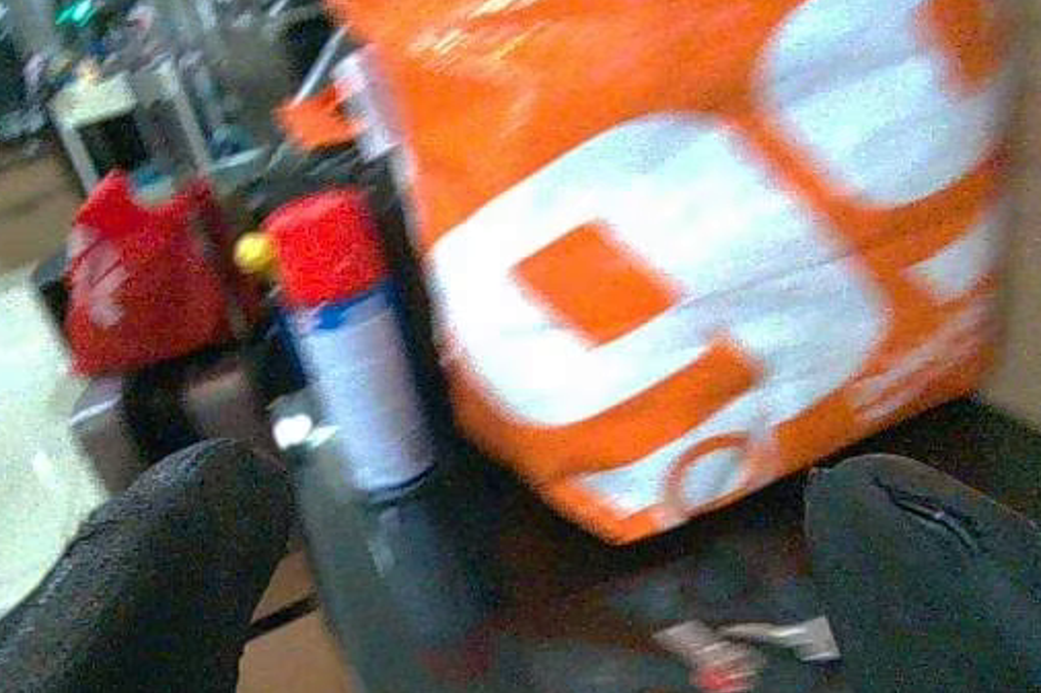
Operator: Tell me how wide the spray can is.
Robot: 6.4 cm
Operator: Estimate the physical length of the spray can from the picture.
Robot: 20.4 cm
